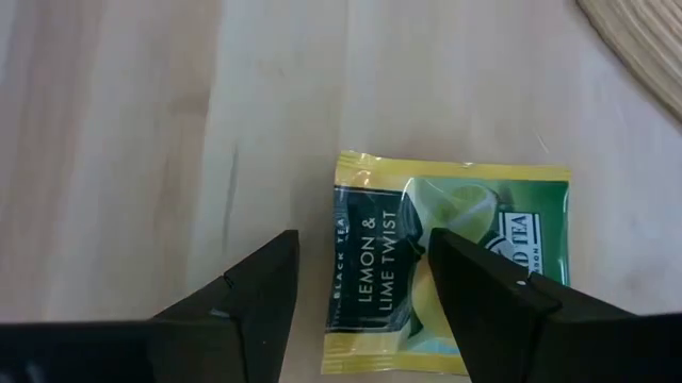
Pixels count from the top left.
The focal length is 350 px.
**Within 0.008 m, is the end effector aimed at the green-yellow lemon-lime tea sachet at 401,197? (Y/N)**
N.

